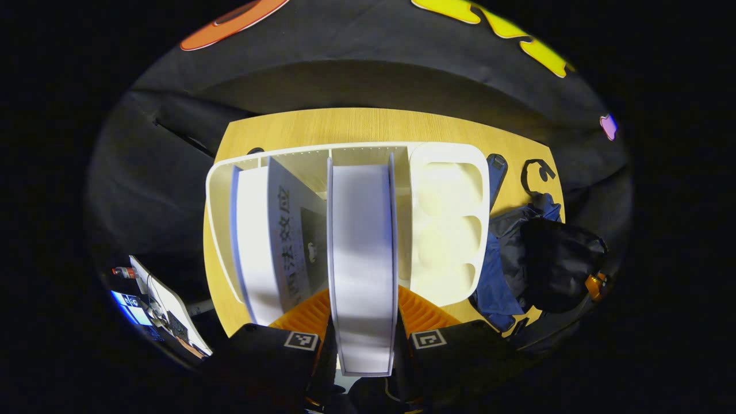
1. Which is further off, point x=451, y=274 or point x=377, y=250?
My answer is point x=451, y=274.
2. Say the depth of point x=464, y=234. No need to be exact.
19 centimeters, roughly.
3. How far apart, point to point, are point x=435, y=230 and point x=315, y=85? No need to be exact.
It comes to 39 centimeters.
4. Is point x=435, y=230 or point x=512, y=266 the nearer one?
Point x=435, y=230 sits closer.
